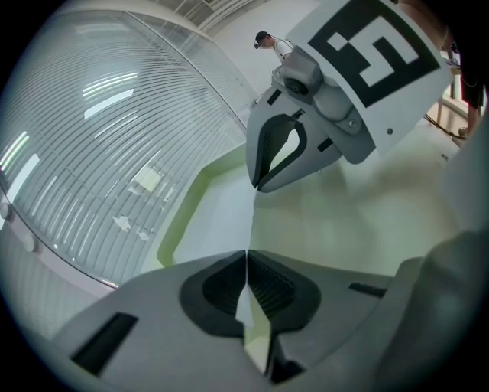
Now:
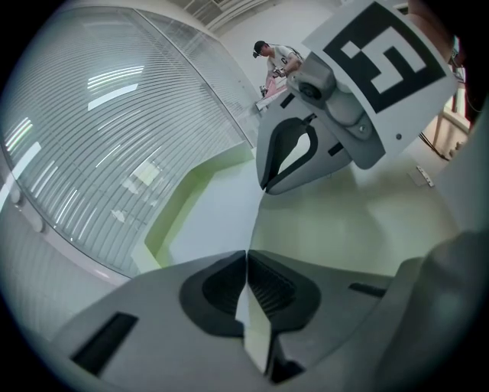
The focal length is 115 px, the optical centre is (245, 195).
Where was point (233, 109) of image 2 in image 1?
[233, 107]
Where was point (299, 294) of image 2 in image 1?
on the gripper
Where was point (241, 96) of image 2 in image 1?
[239, 94]
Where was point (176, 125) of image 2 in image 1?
[178, 125]
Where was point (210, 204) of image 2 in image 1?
[228, 209]
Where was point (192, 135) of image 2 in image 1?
[196, 135]
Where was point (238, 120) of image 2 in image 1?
[240, 118]
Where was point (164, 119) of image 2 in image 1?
[165, 119]
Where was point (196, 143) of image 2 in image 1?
[200, 143]
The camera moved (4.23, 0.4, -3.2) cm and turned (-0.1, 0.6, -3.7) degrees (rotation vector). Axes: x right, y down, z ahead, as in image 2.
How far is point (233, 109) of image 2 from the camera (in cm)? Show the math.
Match in image 1: (233, 107)
Lens distortion: too large to triangulate
Depth ≈ 81.3 cm
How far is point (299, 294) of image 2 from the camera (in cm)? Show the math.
Match in image 1: it moves with the camera, so can't triangulate
Depth ≈ 4.3 cm
